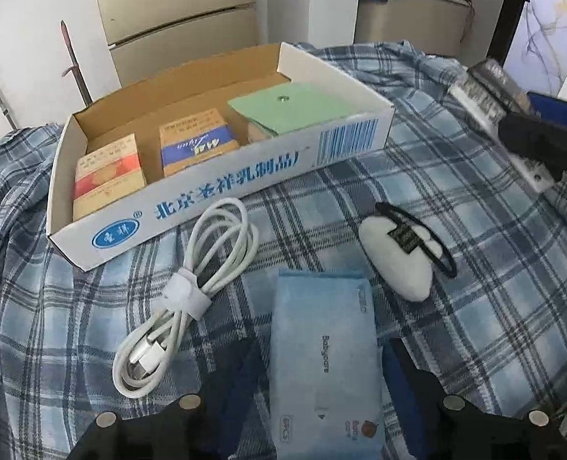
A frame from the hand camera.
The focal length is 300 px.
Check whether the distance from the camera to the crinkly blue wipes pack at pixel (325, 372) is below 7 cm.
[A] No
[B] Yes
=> [A] No
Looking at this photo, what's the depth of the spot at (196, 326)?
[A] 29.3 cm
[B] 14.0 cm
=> [B] 14.0 cm
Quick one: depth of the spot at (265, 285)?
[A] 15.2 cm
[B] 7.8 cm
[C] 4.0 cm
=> [A] 15.2 cm
